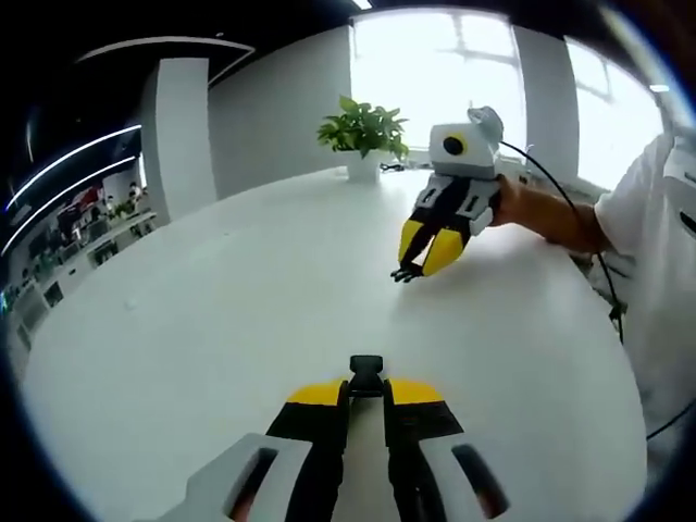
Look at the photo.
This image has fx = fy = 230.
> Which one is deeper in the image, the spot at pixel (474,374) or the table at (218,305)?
The table at (218,305) is more distant.
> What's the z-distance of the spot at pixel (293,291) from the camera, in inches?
Looks like 8.9 inches.
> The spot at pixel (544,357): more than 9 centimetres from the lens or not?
yes
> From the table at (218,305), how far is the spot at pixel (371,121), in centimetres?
About 82.6 centimetres apart.
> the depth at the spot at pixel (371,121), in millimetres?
734 millimetres from the camera.
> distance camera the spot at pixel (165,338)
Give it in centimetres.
Around 16.2 centimetres.
